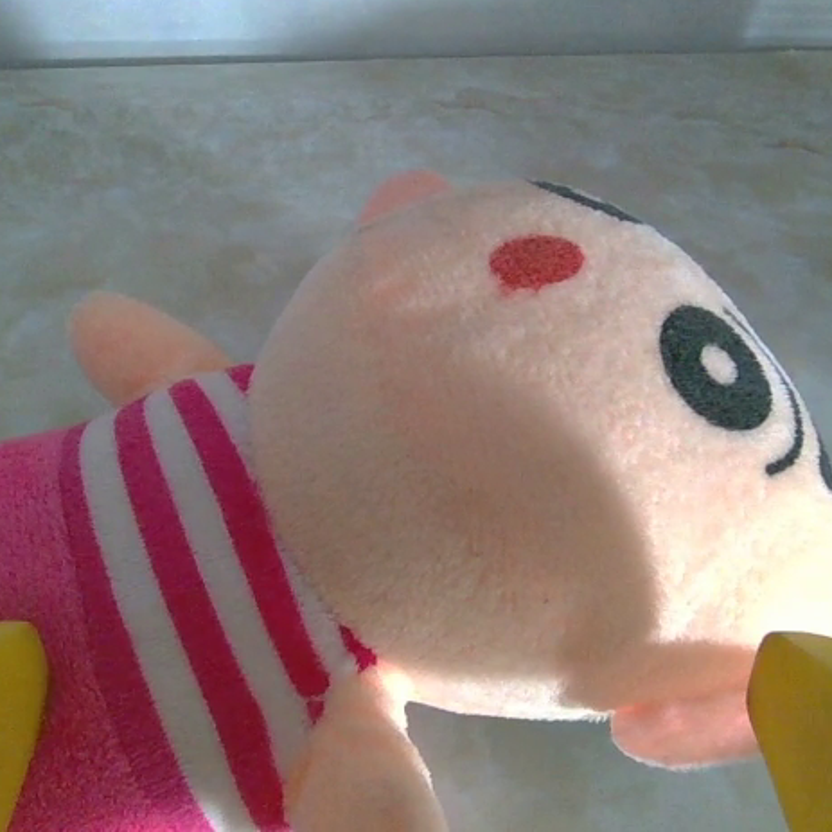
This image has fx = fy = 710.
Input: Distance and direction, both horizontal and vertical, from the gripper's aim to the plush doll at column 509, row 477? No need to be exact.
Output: Just 2 centimeters to the right and 2 centimeters up.
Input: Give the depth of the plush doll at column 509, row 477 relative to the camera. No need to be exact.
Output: The plush doll at column 509, row 477 sits about 10 centimeters away.
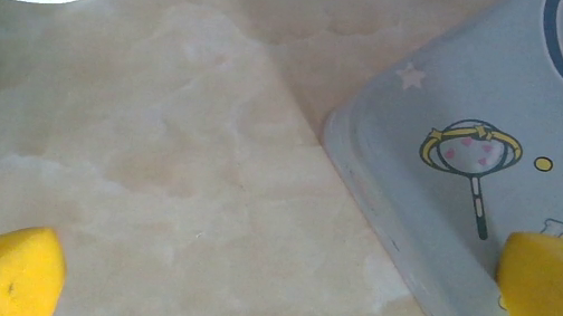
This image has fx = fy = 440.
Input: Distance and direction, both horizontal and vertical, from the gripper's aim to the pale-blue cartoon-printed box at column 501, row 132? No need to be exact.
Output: Just 6 centimeters to the right and 1 centimeter up.
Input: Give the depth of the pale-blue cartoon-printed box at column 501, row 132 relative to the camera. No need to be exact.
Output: The pale-blue cartoon-printed box at column 501, row 132 sits about 11 centimeters away.
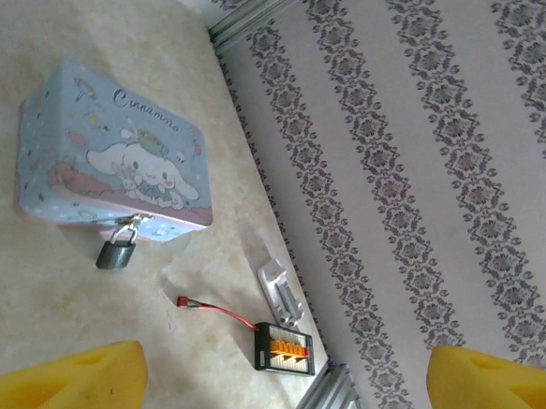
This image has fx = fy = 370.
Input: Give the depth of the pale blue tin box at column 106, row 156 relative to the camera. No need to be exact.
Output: The pale blue tin box at column 106, row 156 sits about 32 centimeters away.
